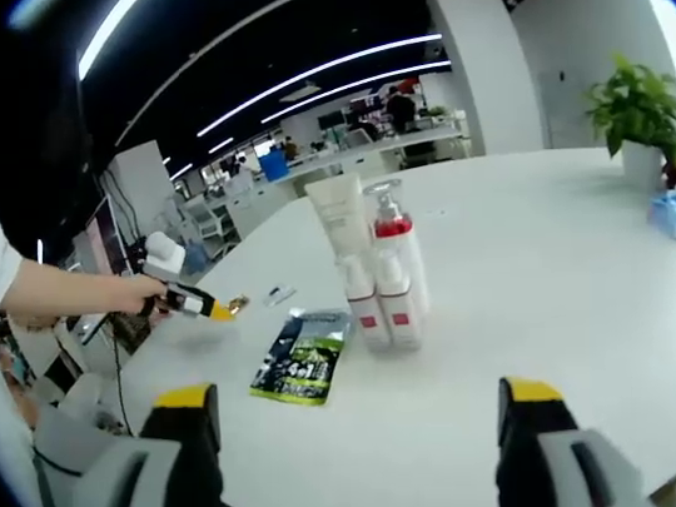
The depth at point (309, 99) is 5.18 m.
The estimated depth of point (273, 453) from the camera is 0.20 m.
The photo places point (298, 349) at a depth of 0.32 m.
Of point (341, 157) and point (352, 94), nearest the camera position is point (341, 157).
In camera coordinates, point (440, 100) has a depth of 4.67 m.
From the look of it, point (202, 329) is 0.47 m from the camera.
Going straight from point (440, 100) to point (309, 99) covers 2.85 m.
